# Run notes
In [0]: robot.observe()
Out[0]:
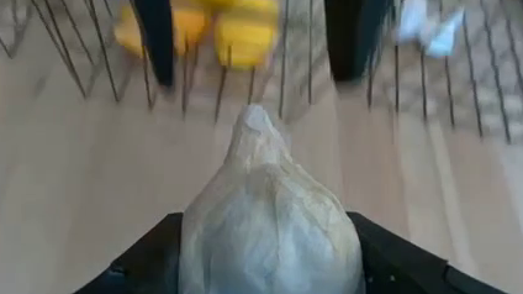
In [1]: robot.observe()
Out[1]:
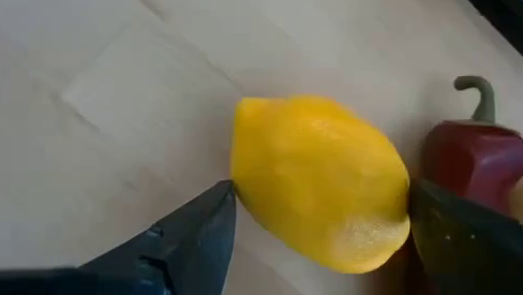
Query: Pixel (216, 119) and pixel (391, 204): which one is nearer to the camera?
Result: pixel (391, 204)
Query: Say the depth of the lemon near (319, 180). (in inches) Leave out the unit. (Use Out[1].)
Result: 3.8
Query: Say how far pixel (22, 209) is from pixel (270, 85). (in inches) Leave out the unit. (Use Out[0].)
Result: 8.2
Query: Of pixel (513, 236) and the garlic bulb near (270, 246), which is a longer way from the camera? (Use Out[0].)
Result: pixel (513, 236)
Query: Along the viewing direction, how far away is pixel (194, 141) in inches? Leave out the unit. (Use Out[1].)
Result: 5.4
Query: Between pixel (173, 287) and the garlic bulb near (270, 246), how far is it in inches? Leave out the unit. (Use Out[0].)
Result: 0.9
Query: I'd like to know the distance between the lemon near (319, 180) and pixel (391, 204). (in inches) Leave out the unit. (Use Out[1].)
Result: 0.8
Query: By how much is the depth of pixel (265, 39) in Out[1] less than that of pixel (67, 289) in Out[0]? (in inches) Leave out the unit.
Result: 3.2
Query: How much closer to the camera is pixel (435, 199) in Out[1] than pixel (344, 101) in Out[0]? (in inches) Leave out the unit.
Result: 10.5
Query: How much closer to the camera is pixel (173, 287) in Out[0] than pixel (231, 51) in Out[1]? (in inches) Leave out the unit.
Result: 2.3
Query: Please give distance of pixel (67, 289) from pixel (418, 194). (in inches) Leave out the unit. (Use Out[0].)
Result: 10.0
